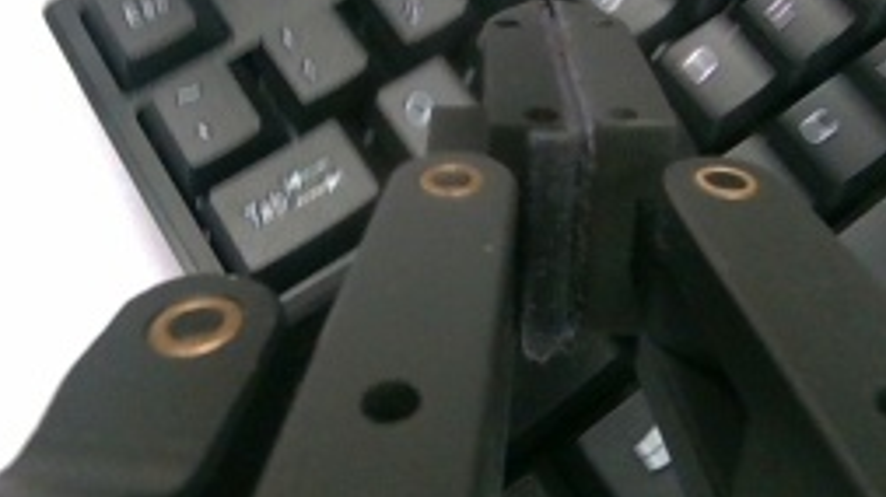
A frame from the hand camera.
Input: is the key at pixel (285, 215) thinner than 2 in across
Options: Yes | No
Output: Yes
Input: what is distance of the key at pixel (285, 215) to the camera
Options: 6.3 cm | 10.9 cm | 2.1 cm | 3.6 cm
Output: 10.9 cm
